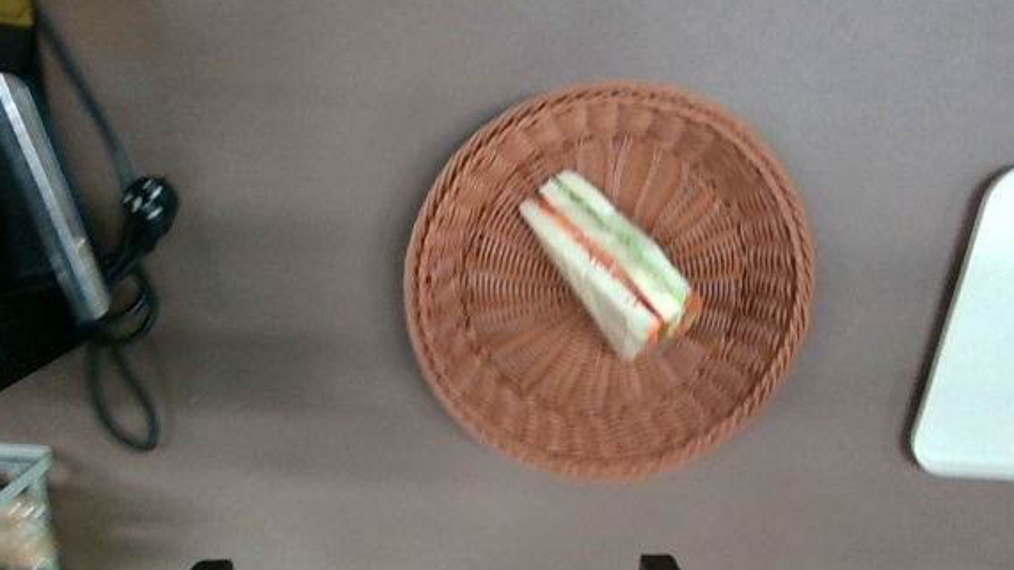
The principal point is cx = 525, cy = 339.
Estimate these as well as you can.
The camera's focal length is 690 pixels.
**so where's the sandwich relative to the camera? x, y, z please, in inches, axes x right, y down, z forward.**
(2.1, -1.9, 17.5)

